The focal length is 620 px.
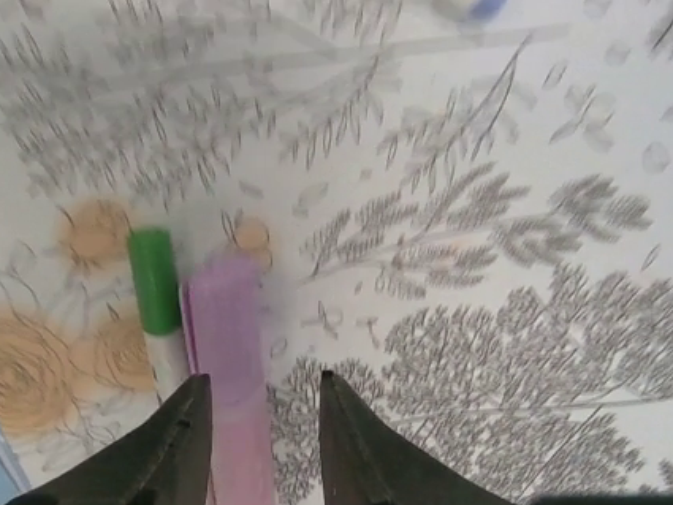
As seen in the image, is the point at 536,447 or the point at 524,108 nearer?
the point at 524,108

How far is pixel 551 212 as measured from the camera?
0.20m

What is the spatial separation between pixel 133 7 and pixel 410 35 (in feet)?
0.24

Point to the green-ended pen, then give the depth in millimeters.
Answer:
(152,288), 174 millimeters

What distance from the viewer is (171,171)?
0.17m

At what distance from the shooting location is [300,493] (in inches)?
8.40

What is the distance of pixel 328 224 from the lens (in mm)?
186

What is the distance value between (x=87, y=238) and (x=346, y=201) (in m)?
0.08

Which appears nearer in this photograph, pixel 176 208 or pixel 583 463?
pixel 176 208

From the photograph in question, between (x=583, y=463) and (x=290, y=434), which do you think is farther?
(x=583, y=463)

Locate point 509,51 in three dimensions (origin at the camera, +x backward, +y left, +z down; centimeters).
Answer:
(-18.0, -4.7, -5.5)

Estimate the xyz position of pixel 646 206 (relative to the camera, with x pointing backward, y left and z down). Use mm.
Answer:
(-201, -94, -13)

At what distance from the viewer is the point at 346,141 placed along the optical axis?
0.18 meters

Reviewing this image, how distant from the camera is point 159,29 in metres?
0.16

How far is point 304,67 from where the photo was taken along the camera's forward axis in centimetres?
17.3

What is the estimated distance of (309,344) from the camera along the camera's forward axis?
7.74 inches

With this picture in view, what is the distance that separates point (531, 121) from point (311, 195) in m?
0.07

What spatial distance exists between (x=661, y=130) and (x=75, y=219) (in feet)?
0.56

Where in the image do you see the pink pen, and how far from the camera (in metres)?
(236, 444), 0.190 metres
